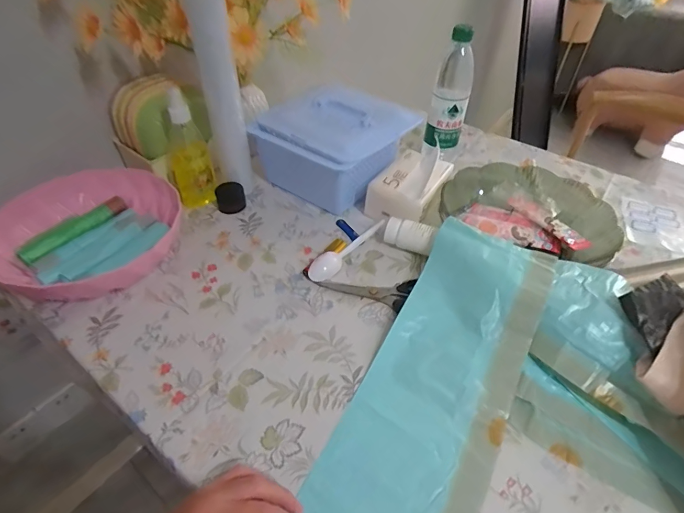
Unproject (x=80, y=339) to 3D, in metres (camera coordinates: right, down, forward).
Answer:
(-0.308, 0.099, 0.478)

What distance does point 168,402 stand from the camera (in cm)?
42.3

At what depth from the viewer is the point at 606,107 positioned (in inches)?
85.31

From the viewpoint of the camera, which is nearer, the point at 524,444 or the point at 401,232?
the point at 524,444

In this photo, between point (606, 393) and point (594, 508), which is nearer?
point (594, 508)

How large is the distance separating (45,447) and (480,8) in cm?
201.8

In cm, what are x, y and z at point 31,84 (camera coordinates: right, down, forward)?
(-49.4, -27.4, 64.6)

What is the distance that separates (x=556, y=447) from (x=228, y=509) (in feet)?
1.009

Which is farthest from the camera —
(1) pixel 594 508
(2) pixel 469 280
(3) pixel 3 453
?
(3) pixel 3 453

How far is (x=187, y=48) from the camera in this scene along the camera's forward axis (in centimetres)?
59.2

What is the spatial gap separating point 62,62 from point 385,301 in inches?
23.80

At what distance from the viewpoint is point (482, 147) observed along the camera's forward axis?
811 millimetres

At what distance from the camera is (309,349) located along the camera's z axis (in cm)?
47.3

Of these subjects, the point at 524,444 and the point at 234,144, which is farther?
the point at 234,144

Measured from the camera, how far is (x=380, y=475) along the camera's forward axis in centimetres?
37.4

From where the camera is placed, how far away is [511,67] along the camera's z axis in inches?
74.39

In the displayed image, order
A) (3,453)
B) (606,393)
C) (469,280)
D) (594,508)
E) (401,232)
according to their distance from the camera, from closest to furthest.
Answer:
(594,508), (606,393), (469,280), (401,232), (3,453)

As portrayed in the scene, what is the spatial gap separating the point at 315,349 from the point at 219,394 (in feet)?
0.373

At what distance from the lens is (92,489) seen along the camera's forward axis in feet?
3.224

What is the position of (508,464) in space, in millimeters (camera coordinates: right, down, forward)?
(158, 197, 383)

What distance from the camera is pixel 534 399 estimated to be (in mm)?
423

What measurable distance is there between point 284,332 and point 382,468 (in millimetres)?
189

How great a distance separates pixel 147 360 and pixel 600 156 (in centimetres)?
265.1
